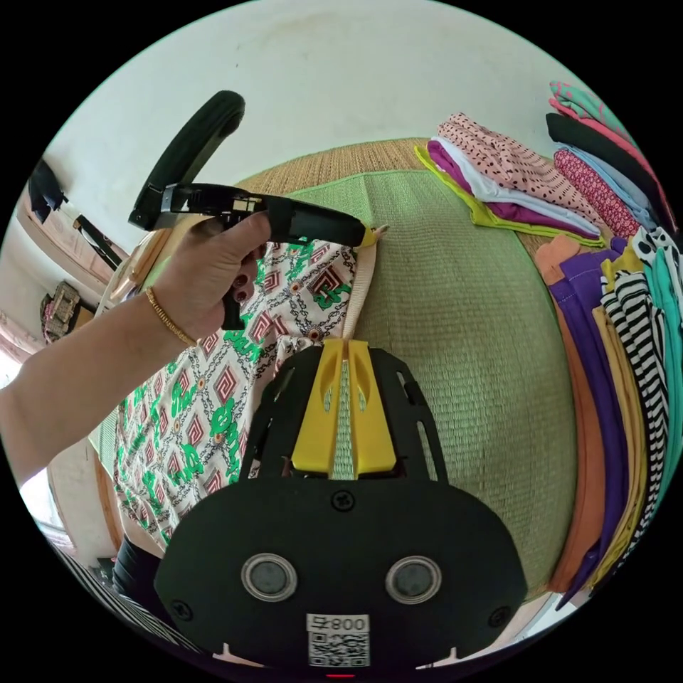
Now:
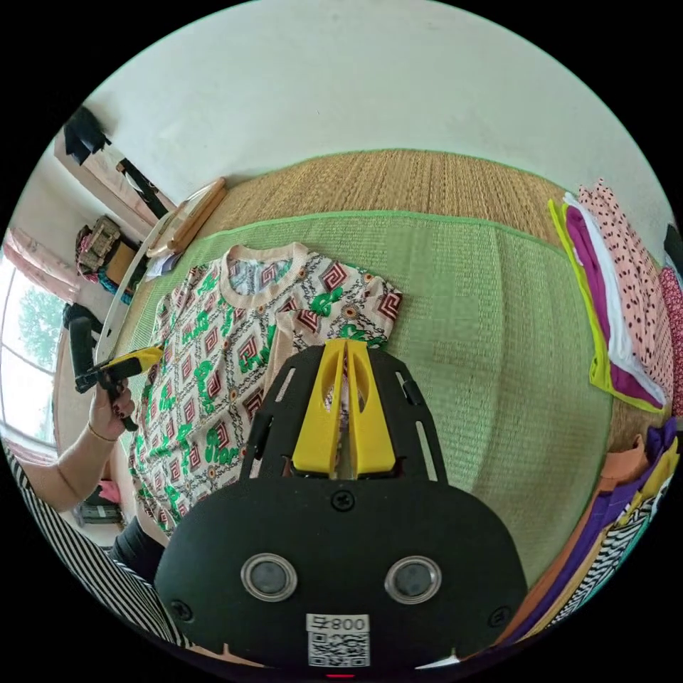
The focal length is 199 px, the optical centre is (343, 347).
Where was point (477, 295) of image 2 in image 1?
[353, 212]
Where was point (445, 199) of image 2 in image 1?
[330, 174]
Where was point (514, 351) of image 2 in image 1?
[389, 228]
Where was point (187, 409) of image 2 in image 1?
[157, 385]
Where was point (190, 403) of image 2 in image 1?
[159, 378]
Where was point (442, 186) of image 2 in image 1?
[329, 168]
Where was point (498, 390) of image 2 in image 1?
[382, 251]
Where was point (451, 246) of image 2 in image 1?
[333, 196]
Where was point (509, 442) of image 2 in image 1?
[410, 278]
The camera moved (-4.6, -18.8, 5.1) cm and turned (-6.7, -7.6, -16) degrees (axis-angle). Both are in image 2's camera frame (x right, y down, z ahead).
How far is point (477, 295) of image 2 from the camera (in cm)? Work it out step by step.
Same point in image 1: (353, 212)
Lens distortion: too large to triangulate
Depth ≈ 21.8 cm
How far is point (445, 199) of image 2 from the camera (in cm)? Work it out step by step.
Same point in image 1: (330, 174)
Lens distortion: too large to triangulate
Depth ≈ 27.8 cm
